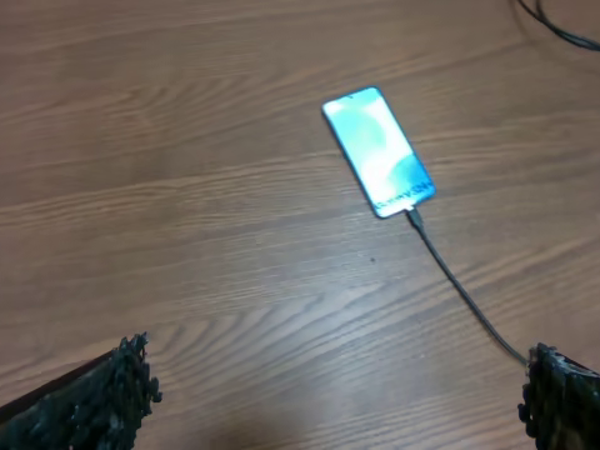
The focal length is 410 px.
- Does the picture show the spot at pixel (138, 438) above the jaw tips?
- No.
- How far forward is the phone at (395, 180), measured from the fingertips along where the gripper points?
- That'd be 36.7 cm.
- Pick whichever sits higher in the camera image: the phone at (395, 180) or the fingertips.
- In the camera image, the phone at (395, 180) appears higher than the fingertips.
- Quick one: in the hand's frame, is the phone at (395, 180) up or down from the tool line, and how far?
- It's 8.5 cm down in the gripper's frame.
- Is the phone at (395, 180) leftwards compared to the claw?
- no
